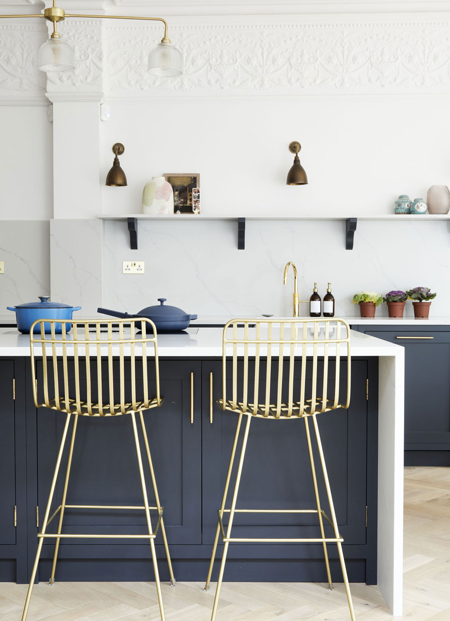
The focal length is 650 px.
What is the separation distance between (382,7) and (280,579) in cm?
369

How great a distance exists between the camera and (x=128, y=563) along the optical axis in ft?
8.16

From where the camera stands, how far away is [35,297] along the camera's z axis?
4.51m

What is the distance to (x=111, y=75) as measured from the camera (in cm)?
445

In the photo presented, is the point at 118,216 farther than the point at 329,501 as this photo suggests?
Yes

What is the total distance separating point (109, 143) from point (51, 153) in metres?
0.41

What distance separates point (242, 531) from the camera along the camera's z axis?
2.43 metres

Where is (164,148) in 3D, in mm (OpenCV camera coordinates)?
(-424, -1129, 4498)

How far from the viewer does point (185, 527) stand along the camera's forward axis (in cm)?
244

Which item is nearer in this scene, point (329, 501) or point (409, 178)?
point (329, 501)

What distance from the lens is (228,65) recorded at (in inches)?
175

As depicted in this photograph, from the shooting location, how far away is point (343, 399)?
242cm

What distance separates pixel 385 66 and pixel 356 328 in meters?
1.83

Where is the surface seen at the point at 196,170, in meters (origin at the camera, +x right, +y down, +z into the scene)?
(-0.20, -0.97, 4.51)

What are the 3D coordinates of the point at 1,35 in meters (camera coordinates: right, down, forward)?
(-1.53, -1.89, 4.40)

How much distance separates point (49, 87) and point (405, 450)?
331 cm

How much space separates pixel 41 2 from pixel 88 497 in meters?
3.44

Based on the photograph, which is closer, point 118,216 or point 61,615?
point 61,615

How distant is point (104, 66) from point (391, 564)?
361 centimetres

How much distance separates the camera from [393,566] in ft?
7.36

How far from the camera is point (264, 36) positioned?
4433 mm
